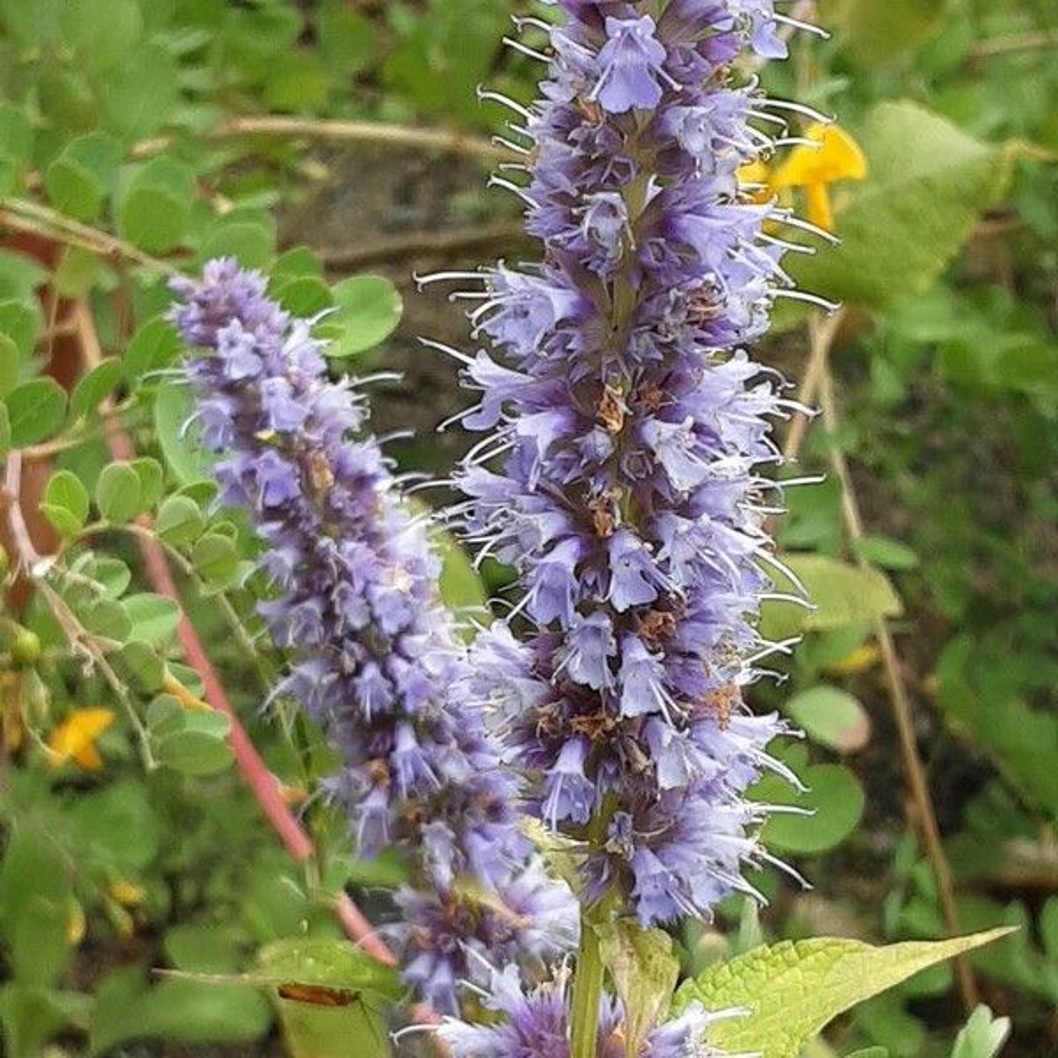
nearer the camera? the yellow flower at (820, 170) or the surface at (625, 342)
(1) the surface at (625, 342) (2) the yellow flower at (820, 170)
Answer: (1)
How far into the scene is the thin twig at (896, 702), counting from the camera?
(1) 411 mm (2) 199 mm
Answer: (1)
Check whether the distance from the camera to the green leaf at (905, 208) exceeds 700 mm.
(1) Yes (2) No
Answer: (2)
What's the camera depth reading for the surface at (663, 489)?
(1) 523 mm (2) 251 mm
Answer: (2)
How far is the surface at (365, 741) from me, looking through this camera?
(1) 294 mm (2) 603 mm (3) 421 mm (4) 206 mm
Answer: (1)
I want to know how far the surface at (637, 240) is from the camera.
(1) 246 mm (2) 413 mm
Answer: (1)
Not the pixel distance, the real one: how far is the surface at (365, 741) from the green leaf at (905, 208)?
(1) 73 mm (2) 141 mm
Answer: (2)
